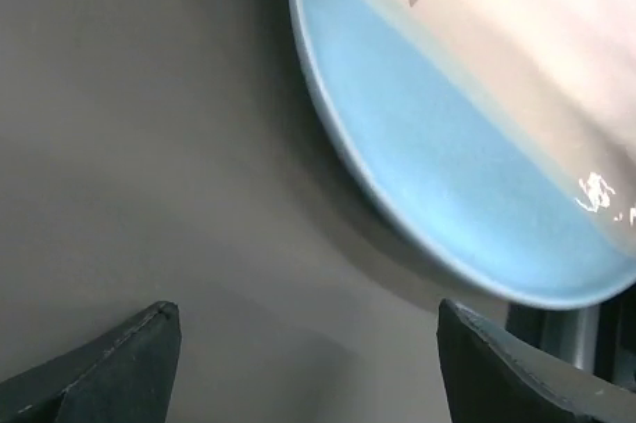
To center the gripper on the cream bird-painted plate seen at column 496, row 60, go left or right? right
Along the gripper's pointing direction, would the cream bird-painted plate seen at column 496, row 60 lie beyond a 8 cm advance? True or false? true
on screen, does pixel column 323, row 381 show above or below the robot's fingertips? below
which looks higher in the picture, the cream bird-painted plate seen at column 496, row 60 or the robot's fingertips the cream bird-painted plate seen at column 496, row 60
